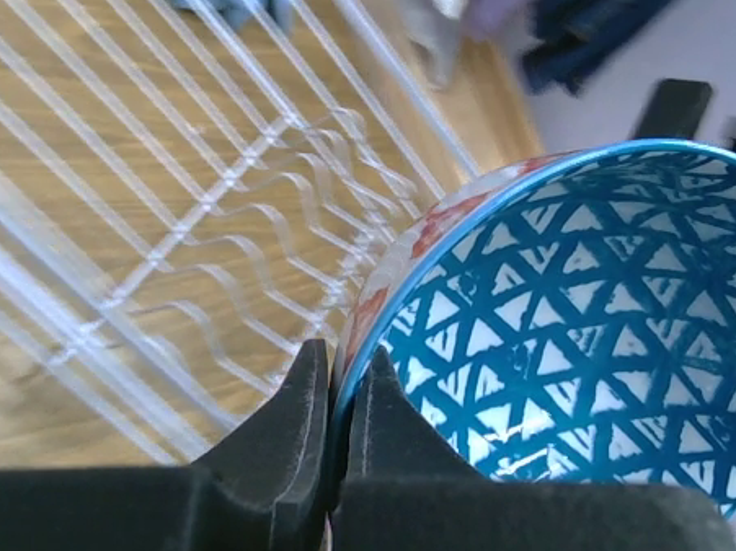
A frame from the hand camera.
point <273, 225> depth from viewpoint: 18.8 in
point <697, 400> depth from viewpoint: 6.6 in
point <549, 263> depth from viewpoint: 6.7 in
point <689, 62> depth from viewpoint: 27.6 in
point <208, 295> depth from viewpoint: 16.2 in
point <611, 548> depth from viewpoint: 1.2 in
